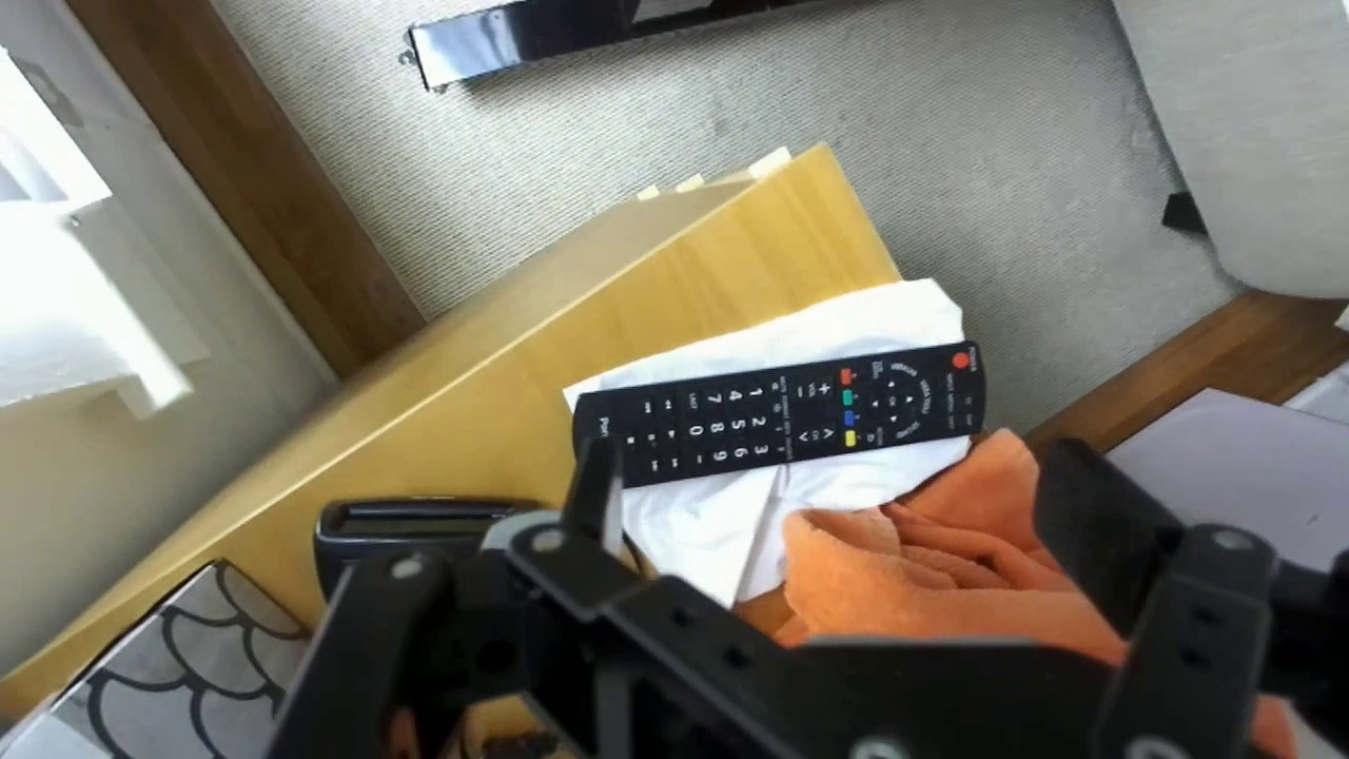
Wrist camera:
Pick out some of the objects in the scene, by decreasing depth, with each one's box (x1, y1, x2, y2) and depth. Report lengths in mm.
1. gray sofa: [1115, 0, 1349, 297]; 979 mm
2. orange cloth: [775, 430, 1295, 757]; 390 mm
3. white cloth: [564, 279, 970, 606]; 389 mm
4. black remote control: [572, 342, 985, 487]; 369 mm
5. patterned tissue box: [2, 561, 308, 759]; 311 mm

